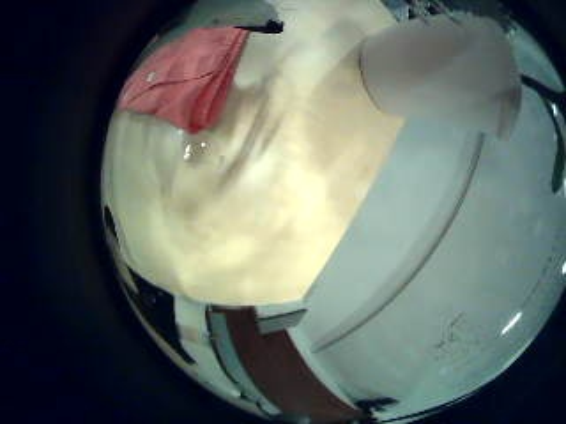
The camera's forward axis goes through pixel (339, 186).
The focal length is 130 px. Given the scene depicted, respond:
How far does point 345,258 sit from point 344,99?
0.86 meters

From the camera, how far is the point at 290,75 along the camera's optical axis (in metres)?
0.12

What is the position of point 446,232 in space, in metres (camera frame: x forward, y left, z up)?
(0.479, -0.485, -0.208)

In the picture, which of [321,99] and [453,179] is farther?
[453,179]

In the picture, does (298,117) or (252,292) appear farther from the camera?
(252,292)

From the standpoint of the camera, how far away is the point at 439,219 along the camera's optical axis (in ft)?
1.69

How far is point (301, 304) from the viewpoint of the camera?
2.862 feet

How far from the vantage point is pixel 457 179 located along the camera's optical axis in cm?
49.2

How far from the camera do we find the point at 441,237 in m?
0.49

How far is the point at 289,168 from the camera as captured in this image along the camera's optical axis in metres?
0.17

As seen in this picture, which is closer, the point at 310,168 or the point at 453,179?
the point at 310,168

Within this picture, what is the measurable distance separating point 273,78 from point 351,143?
147 millimetres

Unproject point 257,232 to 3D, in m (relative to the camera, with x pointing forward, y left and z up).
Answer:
(0.179, 0.128, -0.071)

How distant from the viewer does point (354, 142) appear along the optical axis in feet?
0.71

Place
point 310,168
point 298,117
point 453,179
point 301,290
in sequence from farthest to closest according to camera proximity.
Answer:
point 453,179, point 301,290, point 310,168, point 298,117

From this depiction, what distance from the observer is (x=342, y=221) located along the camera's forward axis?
0.28 m

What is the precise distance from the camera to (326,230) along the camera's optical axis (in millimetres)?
263

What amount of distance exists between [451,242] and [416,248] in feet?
0.56

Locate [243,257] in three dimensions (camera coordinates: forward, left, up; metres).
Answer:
(0.177, 0.165, -0.120)

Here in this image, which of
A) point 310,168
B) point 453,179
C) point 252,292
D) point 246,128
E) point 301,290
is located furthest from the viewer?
point 453,179

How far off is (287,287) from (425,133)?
0.91 meters

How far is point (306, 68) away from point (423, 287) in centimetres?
83.4

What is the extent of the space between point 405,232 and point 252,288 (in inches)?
25.89
